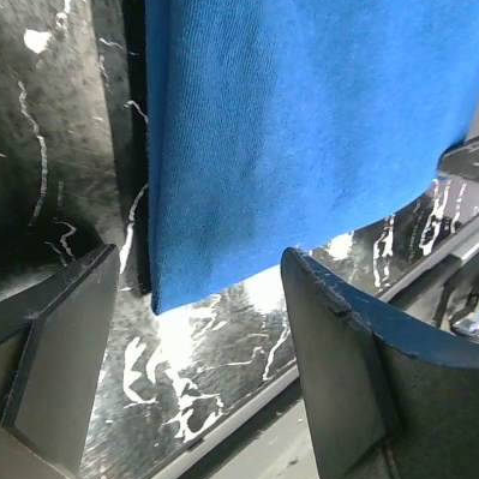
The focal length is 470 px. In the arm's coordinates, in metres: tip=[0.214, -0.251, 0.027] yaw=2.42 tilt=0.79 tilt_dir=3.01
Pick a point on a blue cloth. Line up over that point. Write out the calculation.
Blue cloth: at (324, 43)
Where the gripper would land: (172, 245)
Gap right in the image ≈ 0.067 m
Gap up in the image ≈ 0.060 m
Image right, in the arm's axes = (cos(yaw), sin(yaw)) = (cos(2.42), sin(2.42)) = (-0.751, 0.661)
Image up, in the arm's axes = (-sin(yaw), cos(yaw)) = (-0.661, -0.751)
Move = gap right * image right + gap up * image up = 0.067 * (-0.751, 0.661) + 0.060 * (-0.661, -0.751) = (-0.090, -0.001) m
Target = tip + move = (0.214, -0.251) + (-0.090, -0.001) = (0.124, -0.252) m
Length of the move = sqrt((-0.090)^2 + (-0.001)^2) = 0.090 m
Already lined up (within 0.02 m)? 0.090 >= 0.02, so no
